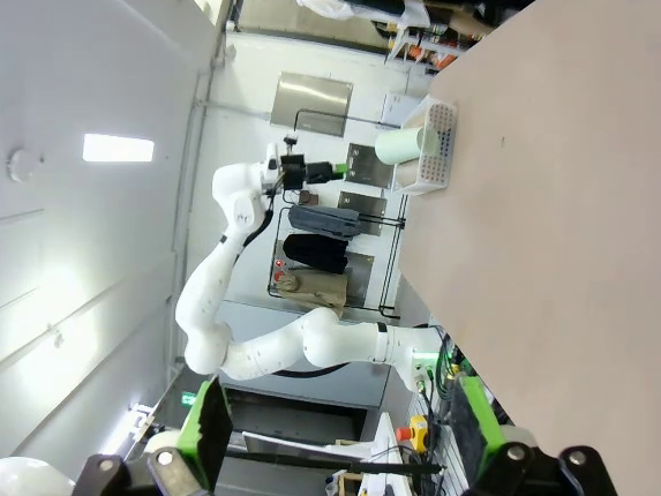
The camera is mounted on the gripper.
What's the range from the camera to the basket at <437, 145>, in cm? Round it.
89
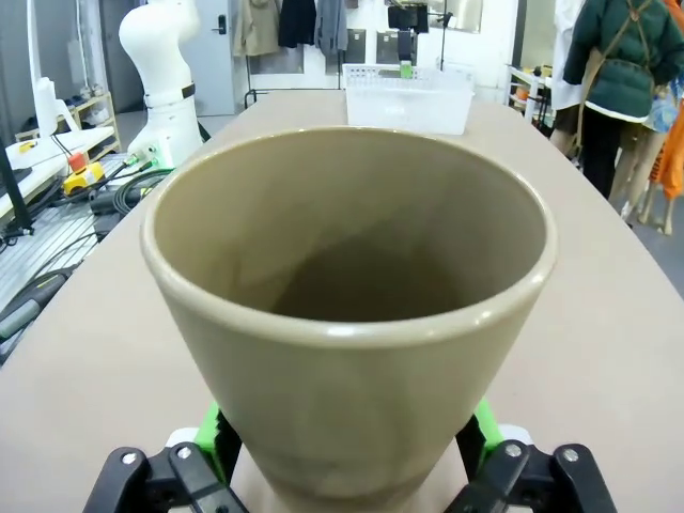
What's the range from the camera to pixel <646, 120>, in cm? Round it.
138
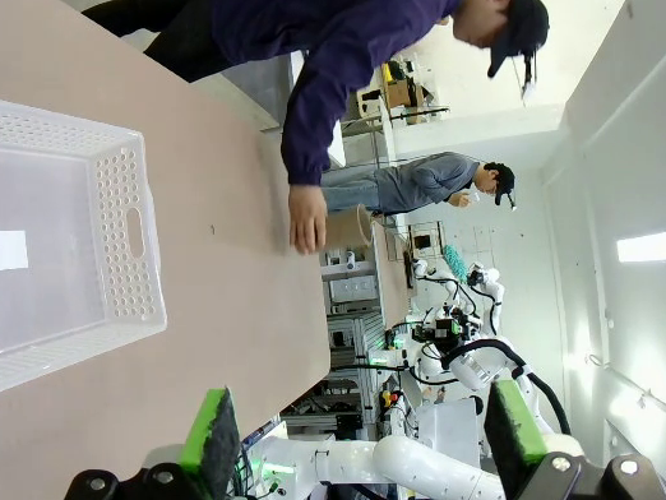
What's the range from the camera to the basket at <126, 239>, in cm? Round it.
46
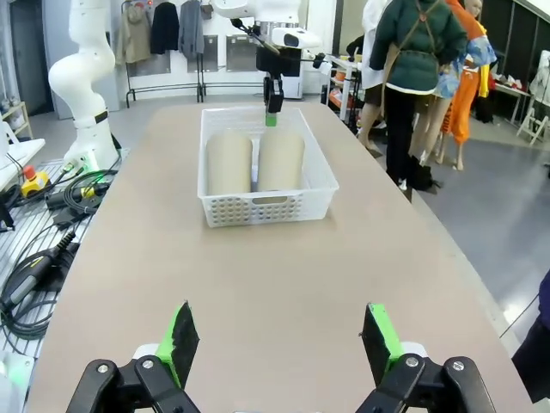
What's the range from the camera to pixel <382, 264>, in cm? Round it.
44
